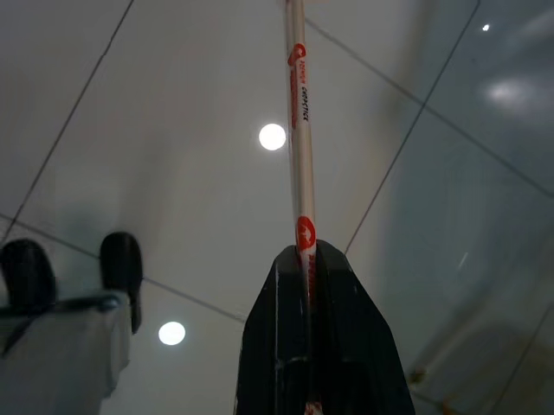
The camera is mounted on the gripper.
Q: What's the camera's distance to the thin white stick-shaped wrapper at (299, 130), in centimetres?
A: It's about 11.5 cm away.
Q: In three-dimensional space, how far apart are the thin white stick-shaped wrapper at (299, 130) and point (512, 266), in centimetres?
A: It's about 97.9 cm.
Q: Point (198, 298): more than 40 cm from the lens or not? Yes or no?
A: Yes
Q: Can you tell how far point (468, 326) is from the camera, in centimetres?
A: I'd estimate 85.5 cm.
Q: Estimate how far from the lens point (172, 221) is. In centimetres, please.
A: About 64.1 cm from the camera.
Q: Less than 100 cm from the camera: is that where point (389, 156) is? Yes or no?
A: Yes
